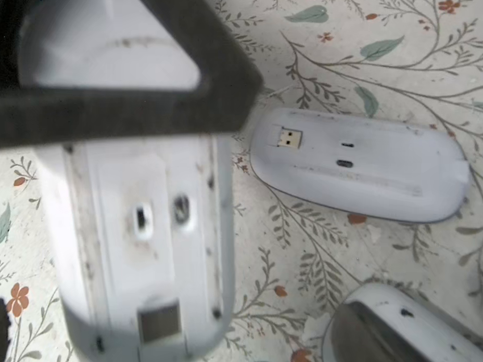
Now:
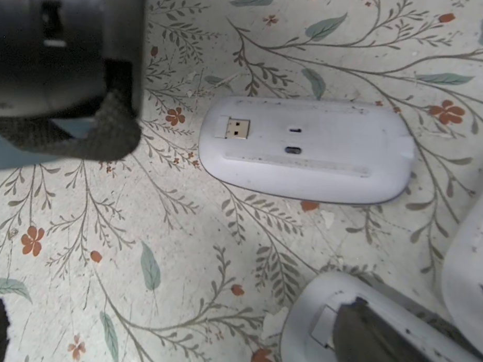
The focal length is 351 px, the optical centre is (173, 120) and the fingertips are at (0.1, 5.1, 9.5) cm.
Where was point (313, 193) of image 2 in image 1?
[362, 206]
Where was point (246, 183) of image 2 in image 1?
[295, 191]
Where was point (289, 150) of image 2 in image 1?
[340, 163]
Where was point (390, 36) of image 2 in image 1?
[448, 61]
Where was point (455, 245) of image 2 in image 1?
out of view
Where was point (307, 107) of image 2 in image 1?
[361, 124]
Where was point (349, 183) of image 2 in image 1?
[400, 200]
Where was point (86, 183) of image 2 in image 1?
[138, 177]
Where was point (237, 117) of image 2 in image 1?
[290, 127]
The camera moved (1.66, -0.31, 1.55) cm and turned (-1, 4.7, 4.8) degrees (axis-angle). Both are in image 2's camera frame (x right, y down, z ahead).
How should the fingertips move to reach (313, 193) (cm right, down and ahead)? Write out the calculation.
Same point in image 1: (362, 206)
Lens distortion: small
Without the rotation = (362, 206) rotated by (1, -4.7, -4.8) degrees = (332, 182)
Shift in x = 332 - 313 = 19 px
Pixels from centre = 332 - 173 = 159 px
Depth = (focal length × move right - pixels from centre × move ahead) / shift = (351 × 1.66 - 159 × 1.55) / 19 = (582.66 - 246.45) / 19 = 336.21 / 19 = 17.7 cm
Right of the camera ≈ 7.0 cm
Down from the camera ≈ 3.4 cm
Offset = (right, down, depth) - fingertips = (7.0, 3.4, 17.7) - (0.1, 5.1, 9.5) = (6.9, -1.7, 8.2) cm
Between the fingers? no
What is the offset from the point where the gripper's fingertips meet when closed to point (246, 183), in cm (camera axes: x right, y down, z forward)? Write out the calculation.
Same point in image 1: (295, 191)
Lens distortion: small
Without the rotation = (295, 191) rotated by (1, -4.7, -4.8) degrees = (268, 174)
Shift in x = 268 - 246 = 22 px
Pixels from centre = 268 - 173 = 95 px
Depth = (focal length × move right - pixels from centre × move ahead) / shift = (351 × 1.66 - 95 × 1.55) / 22 = (582.66 - 147.25) / 22 = 435.41 / 22 = 19.8 cm
Right of the camera ≈ 4.1 cm
Down from the camera ≈ 3.3 cm
Offset = (right, down, depth) - fingertips = (4.1, 3.3, 19.8) - (0.1, 5.1, 9.5) = (4.0, -1.8, 10.3) cm
Between the fingers? no
